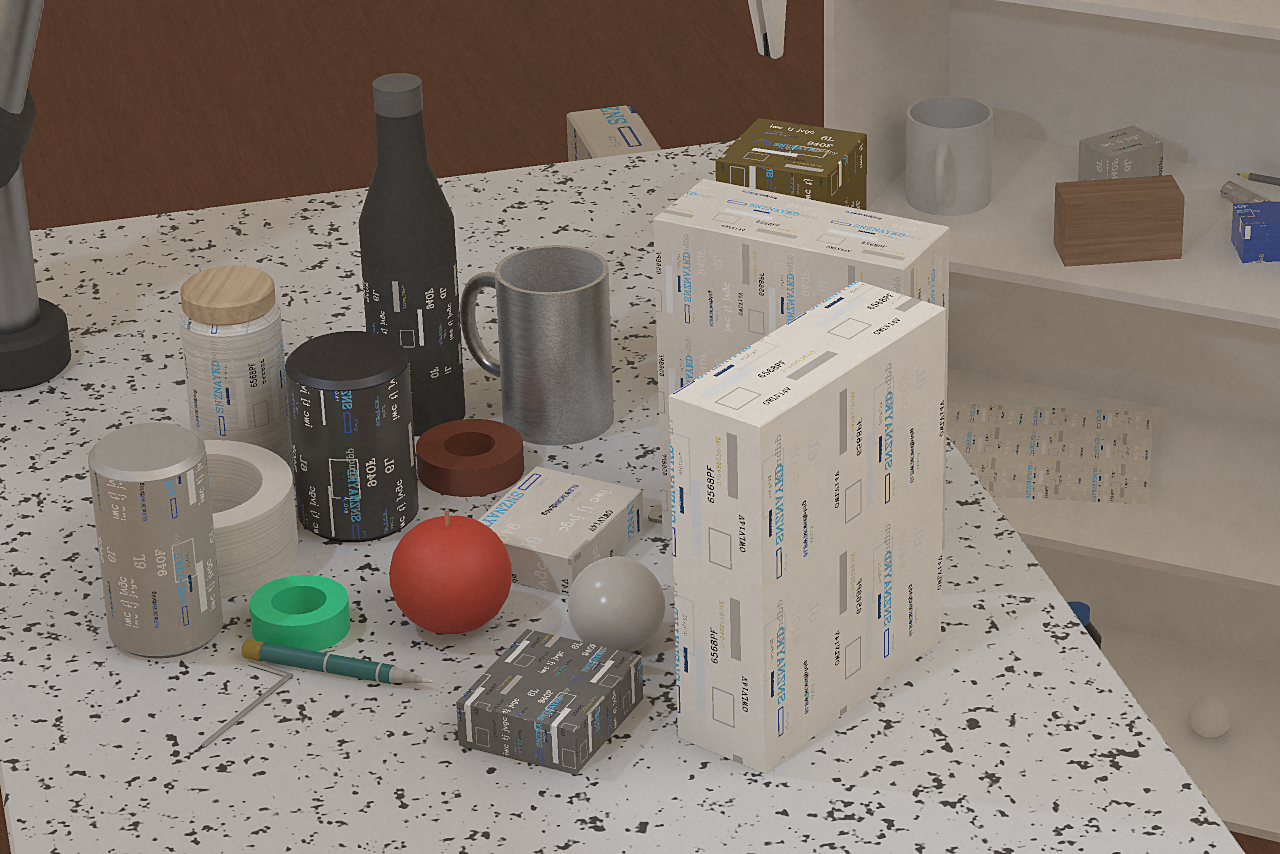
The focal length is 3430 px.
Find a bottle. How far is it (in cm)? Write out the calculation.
Position in the image: (412, 255)
Edges: (395, 73), (421, 434)
Span in the image = sqrt((421 - 395)**2 + (434 - 73)**2) = 362 px
Actual span ~ 23.6 cm
Distance = focal length * actual span / span in the image = 3430 * 23.6 / 362 = 223.6 cm
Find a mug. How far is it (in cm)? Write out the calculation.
Position in the image: (549, 342)
Edges: (532, 247), (539, 444)
Span in the image = sqrt((539 - 532)**2 + (444 - 247)**2) = 197 px
Actual span ~ 12.6 cm
Distance = focal length * actual span / span in the image = 3430 * 12.6 / 197 = 219.4 cm
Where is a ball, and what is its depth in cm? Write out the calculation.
Position in the image: (616, 604)
Edges: (570, 591), (664, 613)
Span in the image = sqrt((664 - 570)**2 + (613 - 591)**2) = 97 px
Actual span ~ 5.4 cm
Distance = focal length * actual span / span in the image = 3430 * 5.4 / 97 = 190.9 cm
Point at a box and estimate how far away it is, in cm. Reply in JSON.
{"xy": [563, 526], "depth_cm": 203.0}
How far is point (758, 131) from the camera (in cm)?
213.6
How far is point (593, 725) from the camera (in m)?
1.854
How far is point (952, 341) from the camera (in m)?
3.592
